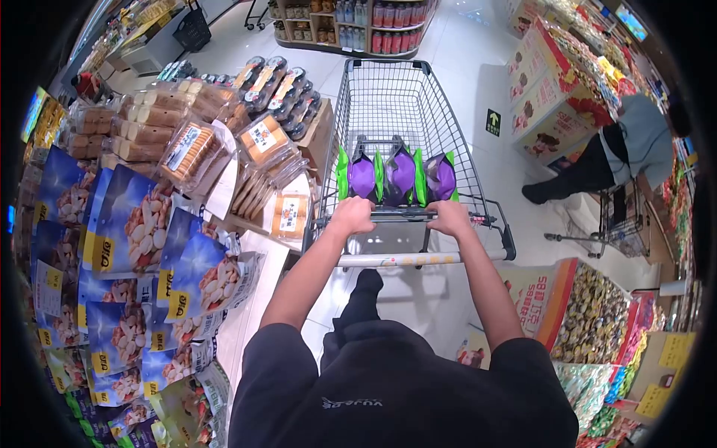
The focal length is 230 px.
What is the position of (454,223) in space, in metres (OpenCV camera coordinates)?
(0.209, -0.010, 0.483)

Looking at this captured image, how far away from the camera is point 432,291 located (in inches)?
53.33

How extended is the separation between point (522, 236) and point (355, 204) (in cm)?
157.9

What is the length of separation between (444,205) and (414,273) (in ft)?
3.10

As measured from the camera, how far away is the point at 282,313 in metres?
0.33

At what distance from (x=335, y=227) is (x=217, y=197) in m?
0.34

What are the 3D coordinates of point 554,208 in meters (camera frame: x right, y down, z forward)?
(1.505, -0.149, 1.299)

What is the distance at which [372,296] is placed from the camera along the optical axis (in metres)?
1.03

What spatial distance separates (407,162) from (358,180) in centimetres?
16.4

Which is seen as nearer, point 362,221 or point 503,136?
point 362,221

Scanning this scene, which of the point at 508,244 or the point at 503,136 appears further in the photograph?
the point at 503,136

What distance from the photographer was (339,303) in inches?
51.02

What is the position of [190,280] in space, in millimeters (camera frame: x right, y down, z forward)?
(-345, 107, 361)

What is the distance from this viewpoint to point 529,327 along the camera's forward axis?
72.8 cm

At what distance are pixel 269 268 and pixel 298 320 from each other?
349 mm

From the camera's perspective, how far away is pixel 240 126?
2.301ft

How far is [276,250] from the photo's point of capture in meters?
0.65

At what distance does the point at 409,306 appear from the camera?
1.33 meters

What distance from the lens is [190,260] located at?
0.35 metres

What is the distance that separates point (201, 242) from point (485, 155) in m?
1.82
